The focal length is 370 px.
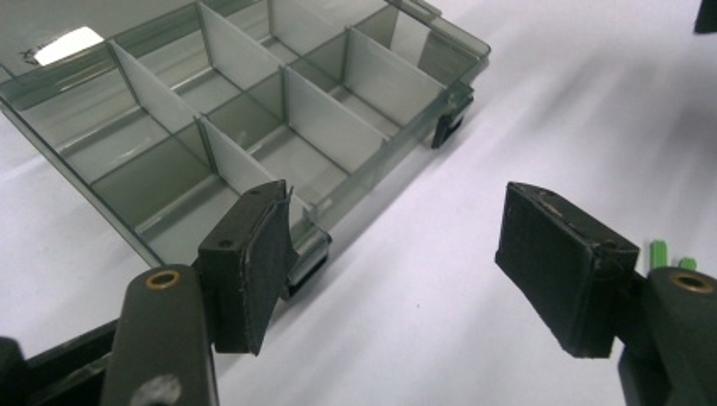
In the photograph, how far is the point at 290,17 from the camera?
0.223 meters

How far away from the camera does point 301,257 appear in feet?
0.452

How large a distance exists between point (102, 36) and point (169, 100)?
0.369ft

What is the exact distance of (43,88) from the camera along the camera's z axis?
6.25 inches

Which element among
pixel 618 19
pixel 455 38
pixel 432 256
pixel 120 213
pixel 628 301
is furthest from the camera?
pixel 618 19

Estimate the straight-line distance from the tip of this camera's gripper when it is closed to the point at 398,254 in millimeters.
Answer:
68

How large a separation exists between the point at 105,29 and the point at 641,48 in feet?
1.314

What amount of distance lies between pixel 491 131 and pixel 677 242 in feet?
0.395

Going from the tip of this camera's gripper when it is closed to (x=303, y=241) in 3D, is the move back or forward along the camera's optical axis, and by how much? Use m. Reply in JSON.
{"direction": "forward", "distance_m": 0.024}

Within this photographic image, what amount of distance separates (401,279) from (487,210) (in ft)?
0.214

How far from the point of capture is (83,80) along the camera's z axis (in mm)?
170

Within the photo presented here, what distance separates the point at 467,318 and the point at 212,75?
0.196 metres

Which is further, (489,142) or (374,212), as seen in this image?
(489,142)

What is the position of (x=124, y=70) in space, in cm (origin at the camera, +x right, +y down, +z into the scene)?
(-11.4, -6.5, 17.7)

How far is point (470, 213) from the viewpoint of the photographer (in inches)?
7.73

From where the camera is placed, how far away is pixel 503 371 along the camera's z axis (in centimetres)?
15.7

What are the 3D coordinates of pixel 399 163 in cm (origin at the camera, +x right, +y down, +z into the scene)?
(2.3, -2.3, 20.8)

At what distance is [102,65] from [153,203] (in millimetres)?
72

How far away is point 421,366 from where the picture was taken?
0.154m

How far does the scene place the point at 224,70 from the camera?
21.5 centimetres

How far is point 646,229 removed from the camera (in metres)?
0.207

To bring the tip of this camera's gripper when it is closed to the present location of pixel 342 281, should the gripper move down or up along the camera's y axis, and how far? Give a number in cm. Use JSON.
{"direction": "down", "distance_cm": 2.8}

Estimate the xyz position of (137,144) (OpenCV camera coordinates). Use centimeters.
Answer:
(-11.3, -3.0, 18.8)

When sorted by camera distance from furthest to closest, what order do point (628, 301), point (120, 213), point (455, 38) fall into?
1. point (455, 38)
2. point (120, 213)
3. point (628, 301)

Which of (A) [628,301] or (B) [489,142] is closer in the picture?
(A) [628,301]

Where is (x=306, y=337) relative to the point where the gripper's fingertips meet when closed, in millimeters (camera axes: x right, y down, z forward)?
(-31, 49, 40)
